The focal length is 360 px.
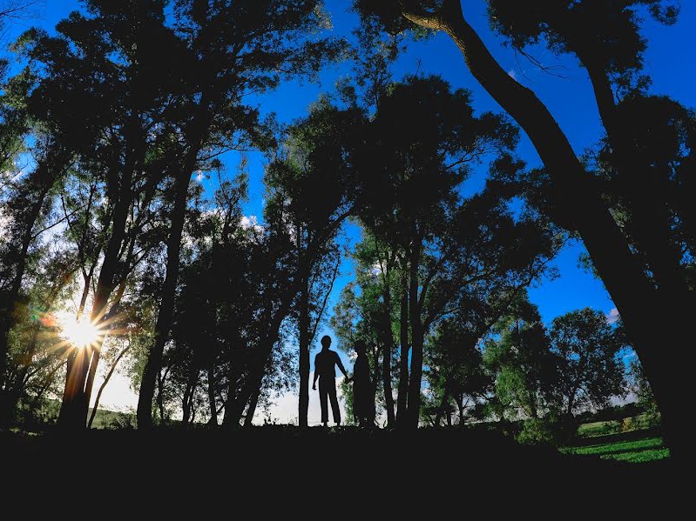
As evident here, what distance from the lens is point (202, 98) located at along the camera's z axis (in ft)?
44.4

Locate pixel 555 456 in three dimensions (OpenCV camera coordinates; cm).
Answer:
(476, 451, 832)

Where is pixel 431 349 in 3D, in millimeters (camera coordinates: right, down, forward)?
(6729, 7175, 28973)

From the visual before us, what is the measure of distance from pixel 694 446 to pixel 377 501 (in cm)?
319

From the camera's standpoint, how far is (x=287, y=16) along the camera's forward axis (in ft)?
49.1

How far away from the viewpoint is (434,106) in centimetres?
1760

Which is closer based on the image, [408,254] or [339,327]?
[408,254]

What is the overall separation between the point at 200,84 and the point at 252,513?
46.7 ft

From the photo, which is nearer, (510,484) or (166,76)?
(510,484)

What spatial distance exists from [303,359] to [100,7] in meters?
16.4

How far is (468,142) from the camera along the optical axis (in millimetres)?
17725

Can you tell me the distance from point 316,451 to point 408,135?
50.5 feet

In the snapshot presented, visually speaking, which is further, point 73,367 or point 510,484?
point 73,367

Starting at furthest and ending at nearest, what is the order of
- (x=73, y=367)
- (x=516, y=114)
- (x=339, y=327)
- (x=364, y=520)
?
(x=339, y=327), (x=73, y=367), (x=516, y=114), (x=364, y=520)

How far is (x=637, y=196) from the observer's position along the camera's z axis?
27.6ft

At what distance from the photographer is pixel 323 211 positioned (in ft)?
60.1

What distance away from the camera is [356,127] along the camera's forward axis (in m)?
18.3

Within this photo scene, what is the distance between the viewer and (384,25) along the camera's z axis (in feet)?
29.5

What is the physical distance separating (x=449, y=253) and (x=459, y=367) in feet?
25.3

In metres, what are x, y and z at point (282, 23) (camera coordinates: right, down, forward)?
(-2.75, -9.99, 14.99)

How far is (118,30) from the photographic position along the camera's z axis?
43.4 ft

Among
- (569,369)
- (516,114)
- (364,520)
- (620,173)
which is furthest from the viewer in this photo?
(569,369)

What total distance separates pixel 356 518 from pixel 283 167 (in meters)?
18.1
